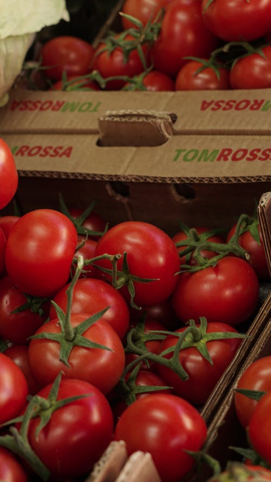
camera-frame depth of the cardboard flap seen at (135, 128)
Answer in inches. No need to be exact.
It's 40in away.
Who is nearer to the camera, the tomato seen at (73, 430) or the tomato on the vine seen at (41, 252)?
The tomato is the nearer one.
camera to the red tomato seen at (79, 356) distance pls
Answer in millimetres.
The red tomato seen at (79, 356) sits about 724mm away.
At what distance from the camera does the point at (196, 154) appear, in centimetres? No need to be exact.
That's 97cm.
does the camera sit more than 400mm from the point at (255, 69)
yep
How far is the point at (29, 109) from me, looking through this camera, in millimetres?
The depth is 1119mm.
